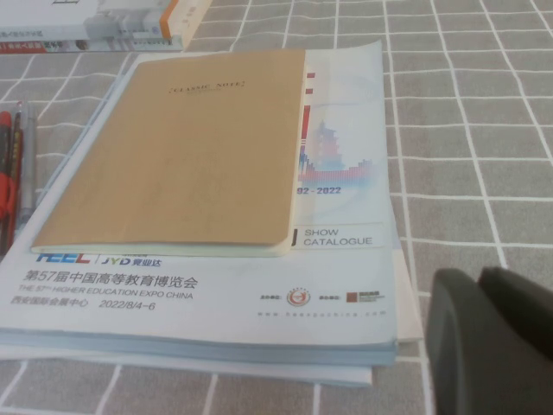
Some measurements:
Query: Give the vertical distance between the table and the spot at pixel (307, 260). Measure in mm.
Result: 18 millimeters
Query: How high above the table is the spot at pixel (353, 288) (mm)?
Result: 18 millimeters
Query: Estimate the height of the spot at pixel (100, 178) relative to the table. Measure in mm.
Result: 24 millimeters
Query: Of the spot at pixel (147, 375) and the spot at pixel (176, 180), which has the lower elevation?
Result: The spot at pixel (147, 375)
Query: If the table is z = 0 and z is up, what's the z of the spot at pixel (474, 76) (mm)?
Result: 0 millimeters
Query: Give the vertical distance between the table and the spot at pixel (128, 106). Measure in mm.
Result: 25 millimeters
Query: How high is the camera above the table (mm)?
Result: 223 millimeters
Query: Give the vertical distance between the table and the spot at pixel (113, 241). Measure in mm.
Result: 25 millimeters
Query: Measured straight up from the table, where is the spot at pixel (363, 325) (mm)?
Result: 18 millimeters
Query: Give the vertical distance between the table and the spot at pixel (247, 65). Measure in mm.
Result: 29 millimeters
